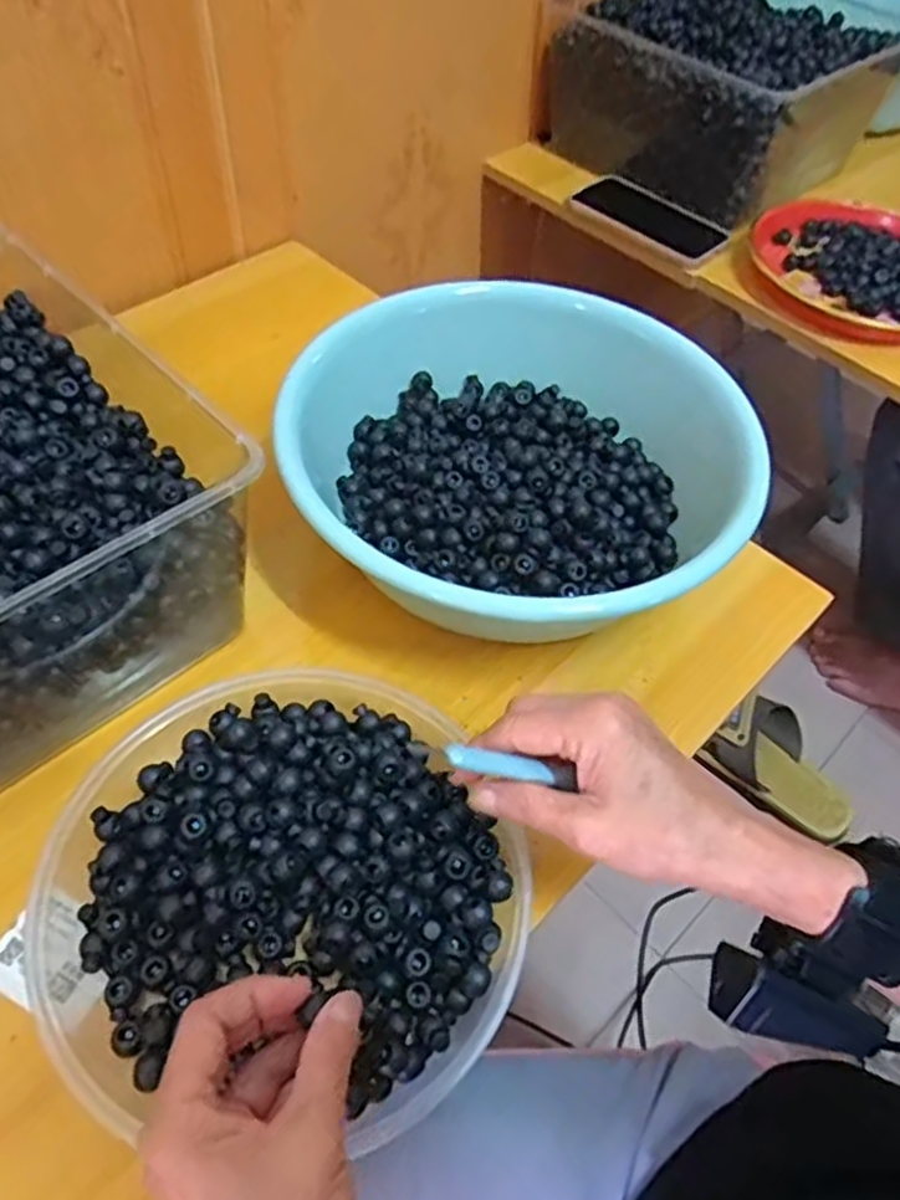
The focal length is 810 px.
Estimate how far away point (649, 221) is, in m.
0.83
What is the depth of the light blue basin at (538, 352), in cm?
52.9
